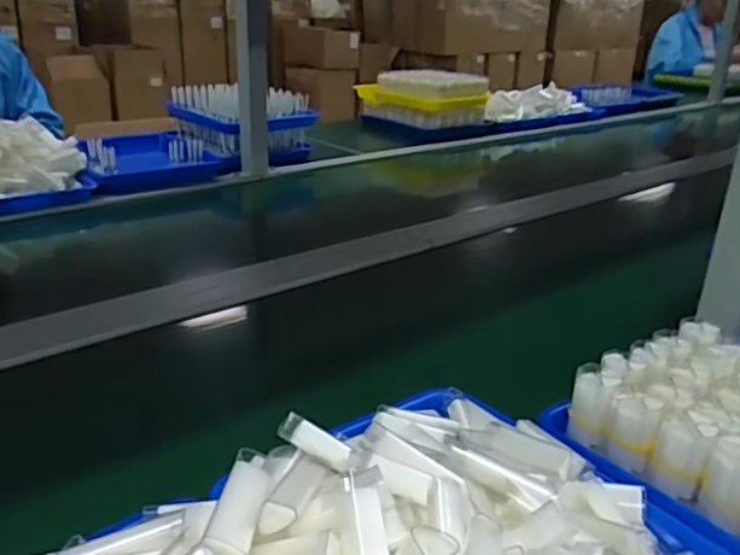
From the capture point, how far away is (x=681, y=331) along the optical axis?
2.081 feet

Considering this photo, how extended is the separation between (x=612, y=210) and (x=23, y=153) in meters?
1.589

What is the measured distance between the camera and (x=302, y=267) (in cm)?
112.8

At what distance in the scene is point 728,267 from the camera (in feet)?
2.241

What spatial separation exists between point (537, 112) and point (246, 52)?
931mm

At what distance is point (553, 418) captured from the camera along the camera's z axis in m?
0.567

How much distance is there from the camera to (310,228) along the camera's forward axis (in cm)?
185.4

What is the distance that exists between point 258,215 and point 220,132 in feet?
0.614

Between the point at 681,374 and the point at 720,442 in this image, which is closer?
the point at 720,442

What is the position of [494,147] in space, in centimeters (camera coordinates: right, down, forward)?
(33.3, -34.8, 185.9)

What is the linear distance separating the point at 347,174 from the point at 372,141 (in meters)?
0.122

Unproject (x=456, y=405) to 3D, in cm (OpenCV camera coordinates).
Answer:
(7.0, 10.4, 56.0)

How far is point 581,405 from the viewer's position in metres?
0.545

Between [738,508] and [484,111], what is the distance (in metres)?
1.417

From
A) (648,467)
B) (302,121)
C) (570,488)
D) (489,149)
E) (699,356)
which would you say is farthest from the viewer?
(489,149)

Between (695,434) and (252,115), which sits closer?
(695,434)

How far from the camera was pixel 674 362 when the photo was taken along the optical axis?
0.573m

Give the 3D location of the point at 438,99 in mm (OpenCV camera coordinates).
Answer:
(167, -432, 1681)

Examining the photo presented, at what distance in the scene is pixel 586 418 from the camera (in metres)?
0.542

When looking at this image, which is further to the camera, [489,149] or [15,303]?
[489,149]

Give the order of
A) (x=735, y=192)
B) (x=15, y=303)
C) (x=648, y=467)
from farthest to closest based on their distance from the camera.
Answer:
(x=15, y=303), (x=735, y=192), (x=648, y=467)

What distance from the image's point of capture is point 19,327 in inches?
39.62

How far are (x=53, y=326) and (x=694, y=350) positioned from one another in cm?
84.1
